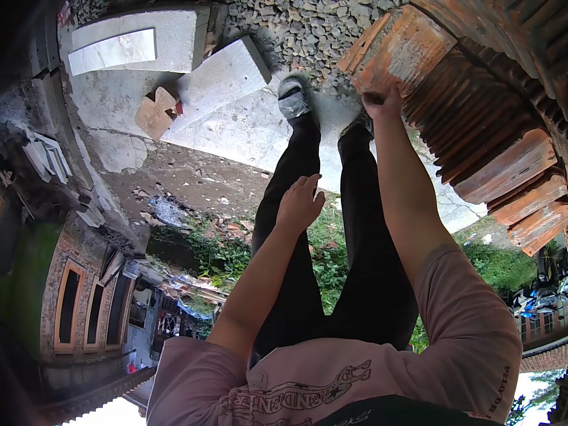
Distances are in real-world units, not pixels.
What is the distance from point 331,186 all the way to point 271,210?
67.3 centimetres

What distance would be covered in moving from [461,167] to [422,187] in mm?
158

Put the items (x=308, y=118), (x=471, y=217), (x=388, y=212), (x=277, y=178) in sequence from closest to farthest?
(x=388, y=212) → (x=277, y=178) → (x=308, y=118) → (x=471, y=217)

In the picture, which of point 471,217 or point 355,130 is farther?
point 471,217

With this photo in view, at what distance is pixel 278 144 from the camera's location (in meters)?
0.964

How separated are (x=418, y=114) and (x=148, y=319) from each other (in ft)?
21.606

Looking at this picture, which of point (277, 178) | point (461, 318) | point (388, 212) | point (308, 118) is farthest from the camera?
point (308, 118)

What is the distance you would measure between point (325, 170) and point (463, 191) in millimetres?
735

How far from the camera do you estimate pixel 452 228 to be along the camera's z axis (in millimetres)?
1311

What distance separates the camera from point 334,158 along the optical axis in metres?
0.986

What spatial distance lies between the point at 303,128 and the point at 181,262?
1.814 m

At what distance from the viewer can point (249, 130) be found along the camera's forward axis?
92.1cm

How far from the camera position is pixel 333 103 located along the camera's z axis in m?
0.756

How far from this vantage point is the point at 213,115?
860 mm

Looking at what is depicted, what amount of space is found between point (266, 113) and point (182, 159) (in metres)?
0.634

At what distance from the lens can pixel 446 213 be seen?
3.908ft

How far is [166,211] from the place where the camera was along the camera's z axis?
168.0cm

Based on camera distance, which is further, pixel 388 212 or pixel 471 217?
pixel 471 217

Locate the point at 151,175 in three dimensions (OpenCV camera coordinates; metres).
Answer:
(-0.937, -0.260, 1.319)

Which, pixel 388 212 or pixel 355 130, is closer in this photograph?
pixel 388 212

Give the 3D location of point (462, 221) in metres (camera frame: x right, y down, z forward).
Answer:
(1.301, 0.064, 1.218)

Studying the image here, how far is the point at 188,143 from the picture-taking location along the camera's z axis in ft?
3.366

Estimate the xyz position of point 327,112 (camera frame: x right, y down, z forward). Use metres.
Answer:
(0.165, -0.402, 0.794)
